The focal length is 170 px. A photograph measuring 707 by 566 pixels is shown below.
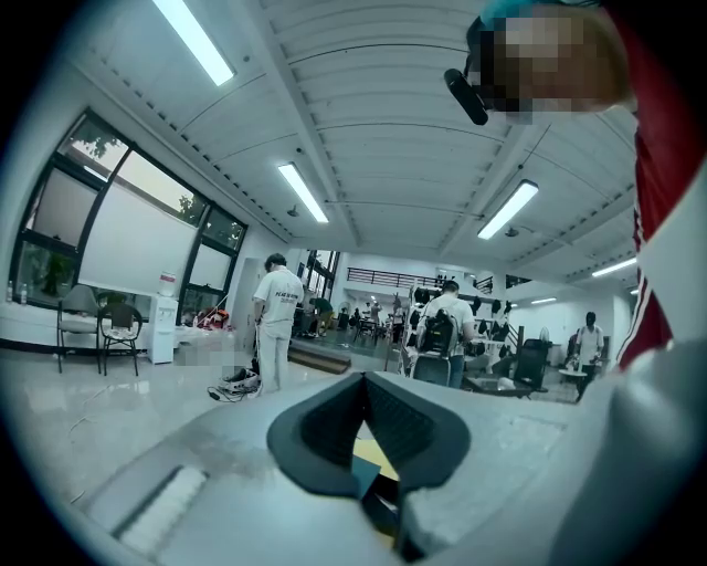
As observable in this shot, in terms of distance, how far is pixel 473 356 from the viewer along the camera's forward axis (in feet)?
7.996

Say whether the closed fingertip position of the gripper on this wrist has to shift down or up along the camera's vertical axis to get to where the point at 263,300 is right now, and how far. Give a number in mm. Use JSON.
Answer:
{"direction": "down", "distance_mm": 96}

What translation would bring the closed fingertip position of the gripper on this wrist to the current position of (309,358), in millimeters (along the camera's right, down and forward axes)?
(-906, 1369, 2883)

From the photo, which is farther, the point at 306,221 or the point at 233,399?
the point at 306,221

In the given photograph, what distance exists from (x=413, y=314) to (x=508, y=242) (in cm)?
229.7

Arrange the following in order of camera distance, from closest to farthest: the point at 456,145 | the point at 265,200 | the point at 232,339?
the point at 456,145 → the point at 232,339 → the point at 265,200

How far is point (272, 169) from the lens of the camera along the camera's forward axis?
1.894 metres

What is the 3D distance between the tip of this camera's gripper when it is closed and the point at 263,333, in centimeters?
178.1

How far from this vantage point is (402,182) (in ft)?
6.116

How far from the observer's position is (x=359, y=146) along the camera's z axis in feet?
4.779

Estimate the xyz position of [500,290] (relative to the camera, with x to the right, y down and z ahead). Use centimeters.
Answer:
(310.3, 11.1, 292.2)

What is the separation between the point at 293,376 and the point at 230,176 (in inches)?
130.21

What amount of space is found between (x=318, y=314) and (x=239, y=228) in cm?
303.2

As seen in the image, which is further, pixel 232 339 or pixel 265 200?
pixel 265 200

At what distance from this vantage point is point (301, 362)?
2879 mm

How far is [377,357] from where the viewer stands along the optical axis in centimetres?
321.6

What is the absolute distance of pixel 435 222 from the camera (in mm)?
2535

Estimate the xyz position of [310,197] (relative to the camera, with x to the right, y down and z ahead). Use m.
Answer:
(-0.576, -1.111, 1.925)

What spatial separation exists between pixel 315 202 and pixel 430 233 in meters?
2.124

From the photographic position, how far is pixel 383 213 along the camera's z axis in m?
2.605

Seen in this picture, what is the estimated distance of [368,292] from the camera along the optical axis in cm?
495.5

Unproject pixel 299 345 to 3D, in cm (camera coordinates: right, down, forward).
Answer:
(-120.3, 128.8, 332.6)

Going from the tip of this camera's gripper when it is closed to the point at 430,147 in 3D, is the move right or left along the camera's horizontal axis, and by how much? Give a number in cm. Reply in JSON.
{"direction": "right", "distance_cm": 72.3}

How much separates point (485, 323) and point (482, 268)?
133.8cm

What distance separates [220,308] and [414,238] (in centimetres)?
413.6

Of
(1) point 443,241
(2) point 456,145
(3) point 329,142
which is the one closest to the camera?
(2) point 456,145
